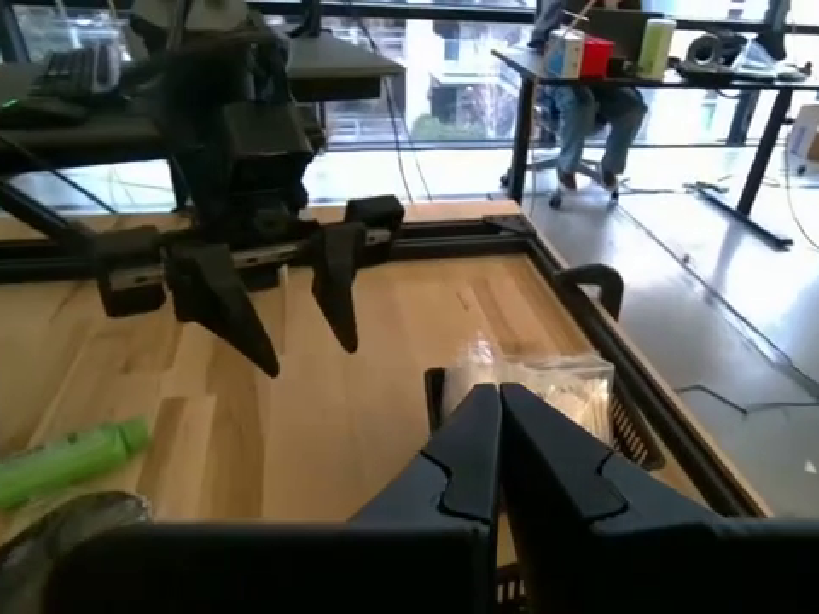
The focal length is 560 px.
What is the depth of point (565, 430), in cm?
8.2
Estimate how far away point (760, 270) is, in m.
2.623
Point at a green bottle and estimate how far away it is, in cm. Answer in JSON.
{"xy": [79, 457], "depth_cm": 38.6}
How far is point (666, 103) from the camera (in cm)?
367.8
